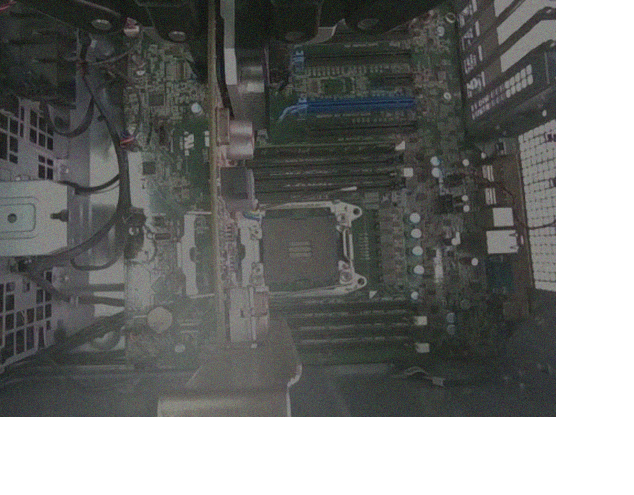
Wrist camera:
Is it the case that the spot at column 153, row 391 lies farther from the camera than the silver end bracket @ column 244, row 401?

yes

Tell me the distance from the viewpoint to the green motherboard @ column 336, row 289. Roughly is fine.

roughly 35 cm

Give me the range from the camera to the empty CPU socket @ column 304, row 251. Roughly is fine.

roughly 35 cm

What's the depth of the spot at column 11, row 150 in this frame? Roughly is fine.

roughly 30 cm

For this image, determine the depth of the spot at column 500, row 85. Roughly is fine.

roughly 30 cm

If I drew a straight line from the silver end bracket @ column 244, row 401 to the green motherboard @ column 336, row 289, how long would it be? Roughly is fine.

roughly 26 cm

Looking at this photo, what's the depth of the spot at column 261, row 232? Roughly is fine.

roughly 35 cm

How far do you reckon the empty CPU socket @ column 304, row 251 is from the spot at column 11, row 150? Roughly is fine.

roughly 23 cm

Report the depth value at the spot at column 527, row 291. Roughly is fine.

roughly 32 cm

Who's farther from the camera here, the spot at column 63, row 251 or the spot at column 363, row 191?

the spot at column 363, row 191

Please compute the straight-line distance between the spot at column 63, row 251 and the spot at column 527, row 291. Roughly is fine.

roughly 32 cm

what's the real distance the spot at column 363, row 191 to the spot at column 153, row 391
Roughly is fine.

roughly 21 cm

